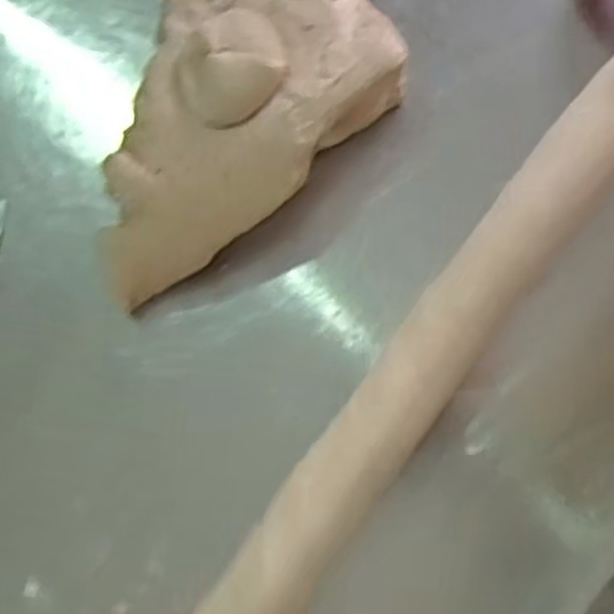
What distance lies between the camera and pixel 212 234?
1.523ft

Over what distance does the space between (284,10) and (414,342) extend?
21.4 centimetres

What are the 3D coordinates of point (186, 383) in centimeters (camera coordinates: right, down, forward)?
(-7.3, 4.6, 49.7)

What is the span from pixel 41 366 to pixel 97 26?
236 millimetres

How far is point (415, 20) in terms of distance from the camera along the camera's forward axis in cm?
52.7

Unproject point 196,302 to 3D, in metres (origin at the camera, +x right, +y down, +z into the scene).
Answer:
(-0.069, -0.004, 0.502)

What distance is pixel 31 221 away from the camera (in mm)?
524

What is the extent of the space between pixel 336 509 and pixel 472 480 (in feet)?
0.58

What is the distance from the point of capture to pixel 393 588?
1.794 ft

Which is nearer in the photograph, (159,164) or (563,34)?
(159,164)

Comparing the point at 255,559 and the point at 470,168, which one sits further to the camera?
the point at 470,168

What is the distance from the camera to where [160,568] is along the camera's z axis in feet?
1.56

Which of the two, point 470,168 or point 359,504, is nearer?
point 359,504

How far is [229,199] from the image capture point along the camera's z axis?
1.500 ft

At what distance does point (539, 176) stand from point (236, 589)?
0.938ft

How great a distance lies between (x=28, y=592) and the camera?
47.8 cm

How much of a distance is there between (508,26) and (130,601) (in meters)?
0.44

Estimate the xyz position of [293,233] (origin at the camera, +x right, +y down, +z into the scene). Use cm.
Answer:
(-0.9, -4.7, 50.4)

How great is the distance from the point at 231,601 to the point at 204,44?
0.31m

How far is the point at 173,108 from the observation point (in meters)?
0.46

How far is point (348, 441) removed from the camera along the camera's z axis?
0.45 m
